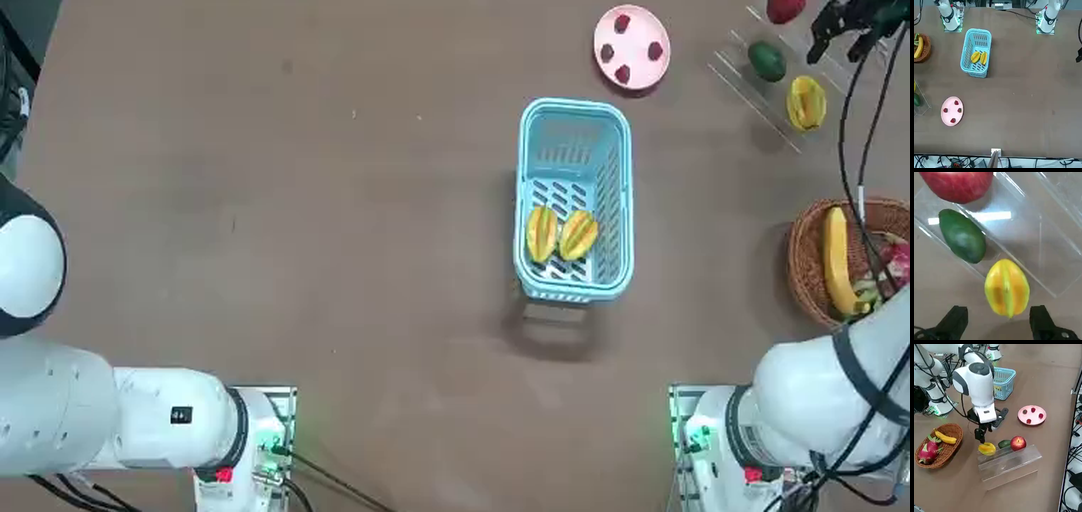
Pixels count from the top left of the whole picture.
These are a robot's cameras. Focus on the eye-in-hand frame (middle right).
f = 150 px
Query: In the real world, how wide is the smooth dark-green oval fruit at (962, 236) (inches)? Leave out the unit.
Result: 2.0
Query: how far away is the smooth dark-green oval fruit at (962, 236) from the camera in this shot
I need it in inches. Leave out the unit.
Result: 8.4
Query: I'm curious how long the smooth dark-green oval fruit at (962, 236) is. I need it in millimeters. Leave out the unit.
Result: 97
